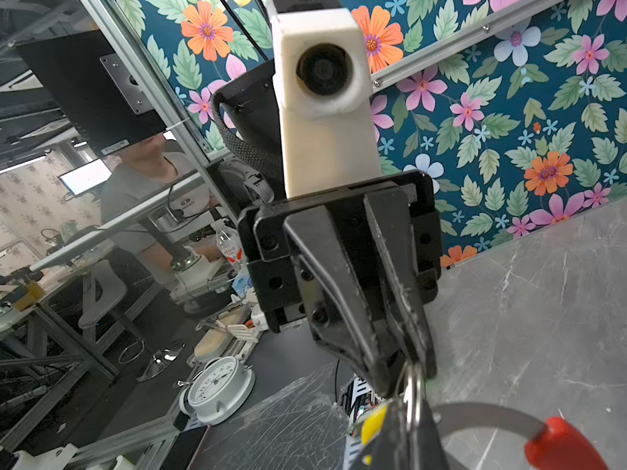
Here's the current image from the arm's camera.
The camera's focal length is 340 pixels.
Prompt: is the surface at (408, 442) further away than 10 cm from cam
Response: No.

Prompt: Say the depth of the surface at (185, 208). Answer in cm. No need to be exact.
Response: 95 cm.

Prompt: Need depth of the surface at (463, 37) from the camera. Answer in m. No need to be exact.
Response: 0.55 m.

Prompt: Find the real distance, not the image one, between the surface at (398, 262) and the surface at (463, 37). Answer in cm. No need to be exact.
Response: 58 cm.

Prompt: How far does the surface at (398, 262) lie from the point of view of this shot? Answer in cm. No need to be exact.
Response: 13 cm.

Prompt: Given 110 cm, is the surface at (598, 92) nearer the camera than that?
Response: Yes.

